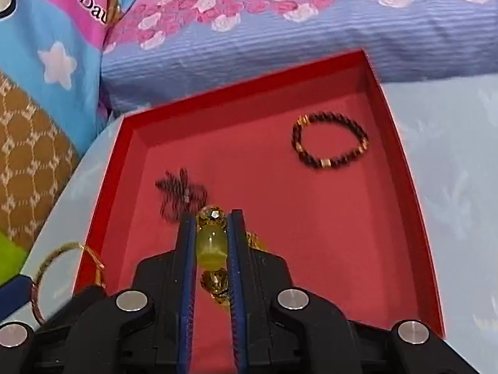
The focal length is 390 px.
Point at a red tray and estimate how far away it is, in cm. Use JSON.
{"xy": [347, 229], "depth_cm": 25.7}
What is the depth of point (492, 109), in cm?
25.9
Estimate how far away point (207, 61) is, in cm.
43.7
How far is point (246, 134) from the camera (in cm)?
36.3
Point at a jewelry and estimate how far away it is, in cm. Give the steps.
Pixel: (347, 122)
Edges: (291, 140), (368, 140)
Apparent span = 368 − 291 = 77 px
Real span ≈ 6.5 cm
Distance from the camera = focal length × real span ÷ apparent span = 390 × 6.5 ÷ 77 = 32.9 cm
